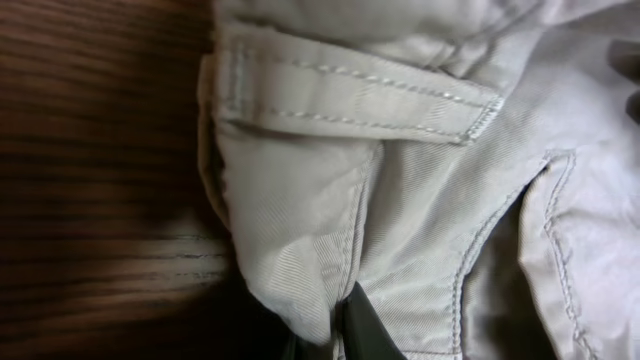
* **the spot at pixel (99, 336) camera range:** 76 millimetres.
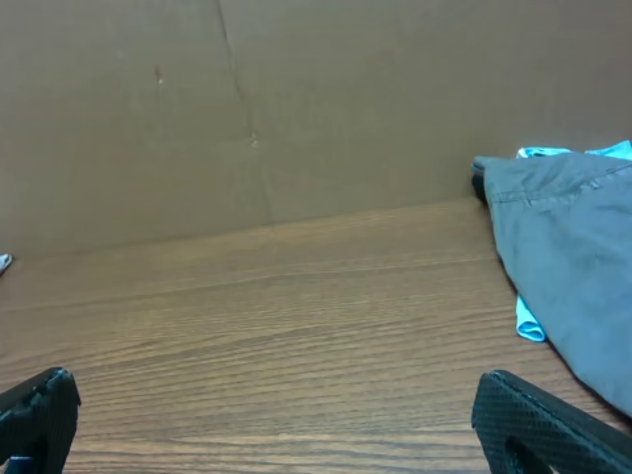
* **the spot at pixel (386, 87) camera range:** 553 millimetres.
